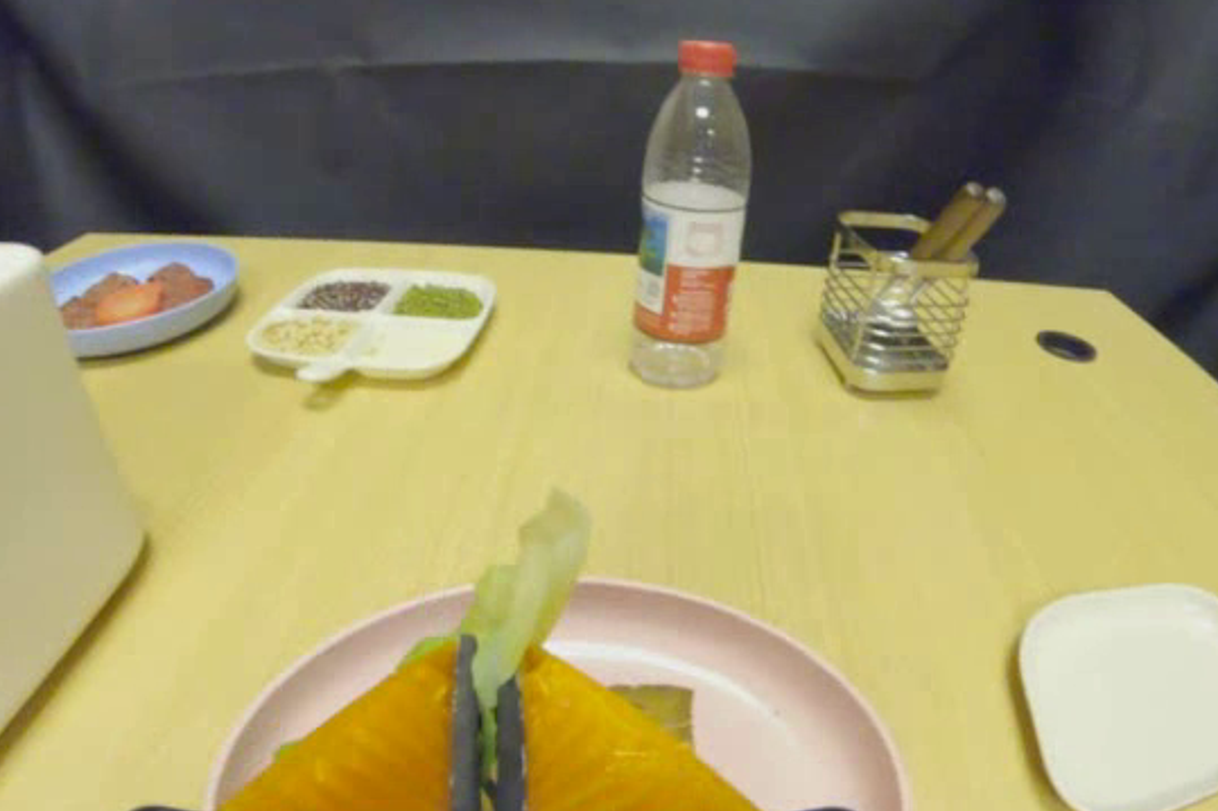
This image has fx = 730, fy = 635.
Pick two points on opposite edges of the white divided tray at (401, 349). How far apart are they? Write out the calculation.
Actual span: about 16.9 cm
Opposite edges: (256, 324), (484, 324)
Span in pixels = 484 - 256 = 228 px
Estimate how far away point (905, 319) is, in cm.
42.9
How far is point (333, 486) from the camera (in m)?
0.36
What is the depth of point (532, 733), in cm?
10.2
